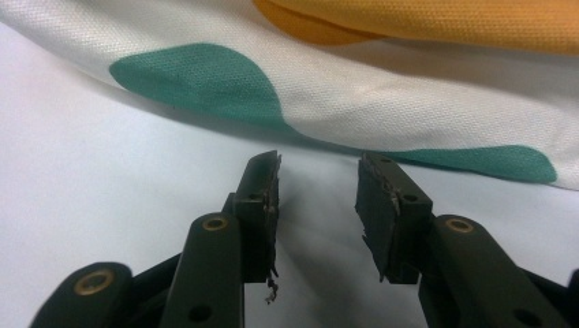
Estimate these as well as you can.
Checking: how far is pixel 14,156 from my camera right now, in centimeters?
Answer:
~12.8 centimeters.
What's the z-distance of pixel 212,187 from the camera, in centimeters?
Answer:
~12.2 centimeters.
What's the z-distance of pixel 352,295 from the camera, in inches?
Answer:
~4.0 inches.
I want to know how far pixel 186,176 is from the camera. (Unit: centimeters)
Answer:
~12.4 centimeters.
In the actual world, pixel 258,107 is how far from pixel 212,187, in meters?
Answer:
~0.038 meters.
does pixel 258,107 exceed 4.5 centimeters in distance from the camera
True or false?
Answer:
True.
